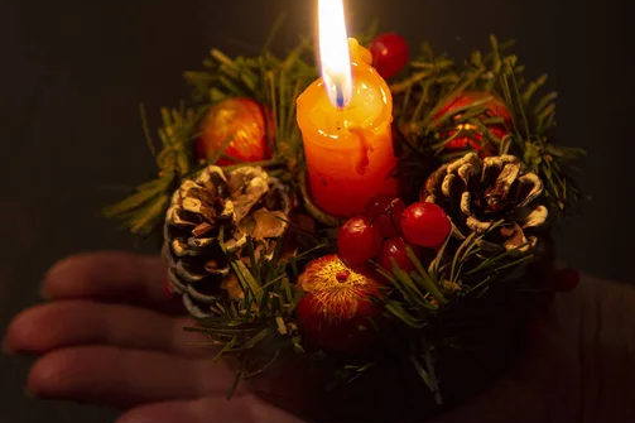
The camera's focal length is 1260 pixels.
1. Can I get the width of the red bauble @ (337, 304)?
1.0 inches
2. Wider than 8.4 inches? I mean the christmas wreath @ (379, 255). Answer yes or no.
No
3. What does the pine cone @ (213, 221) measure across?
1.8 inches
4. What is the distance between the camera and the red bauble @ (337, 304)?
14.3 inches
